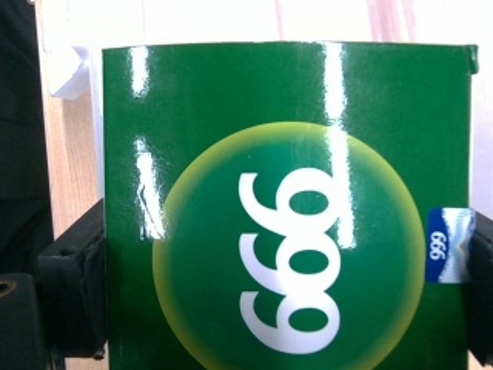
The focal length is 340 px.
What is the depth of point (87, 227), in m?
0.076
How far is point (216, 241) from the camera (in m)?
0.068
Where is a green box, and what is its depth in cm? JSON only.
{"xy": [287, 145], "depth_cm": 6.6}
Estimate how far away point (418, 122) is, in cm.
6.8
